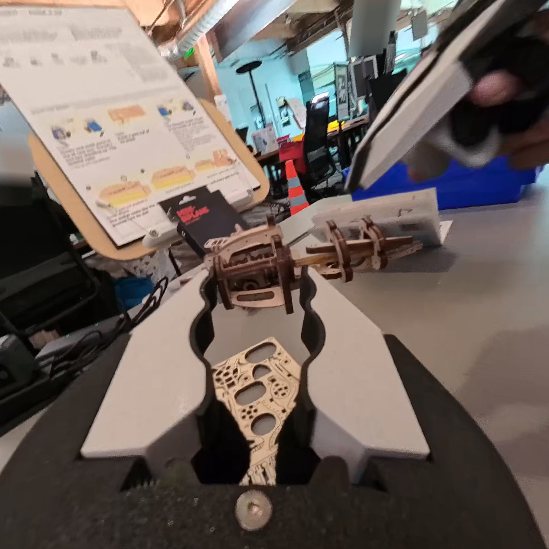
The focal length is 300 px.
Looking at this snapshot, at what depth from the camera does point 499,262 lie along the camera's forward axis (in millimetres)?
350

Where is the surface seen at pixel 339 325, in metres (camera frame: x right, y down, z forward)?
(0.021, 0.018, 0.098)

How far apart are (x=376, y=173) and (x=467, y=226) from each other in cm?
36.2

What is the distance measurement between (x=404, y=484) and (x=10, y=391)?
1.517 feet

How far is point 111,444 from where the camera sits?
58 mm

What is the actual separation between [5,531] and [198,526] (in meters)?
0.033

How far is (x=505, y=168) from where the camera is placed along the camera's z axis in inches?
18.60

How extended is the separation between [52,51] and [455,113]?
0.622m

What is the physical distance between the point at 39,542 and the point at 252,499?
0.035 metres

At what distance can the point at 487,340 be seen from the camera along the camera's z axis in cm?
24.9

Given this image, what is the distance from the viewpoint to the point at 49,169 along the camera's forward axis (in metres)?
0.420

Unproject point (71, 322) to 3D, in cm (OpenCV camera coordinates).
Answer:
(-118.0, 28.6, 164.9)

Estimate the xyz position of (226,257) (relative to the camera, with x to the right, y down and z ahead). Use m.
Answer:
(-0.024, -0.007, 0.146)

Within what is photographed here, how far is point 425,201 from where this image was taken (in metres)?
0.386

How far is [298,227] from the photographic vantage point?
756 mm

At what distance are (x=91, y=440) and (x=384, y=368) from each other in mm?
74

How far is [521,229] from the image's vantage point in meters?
0.406

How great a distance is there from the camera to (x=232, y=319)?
1.343 ft
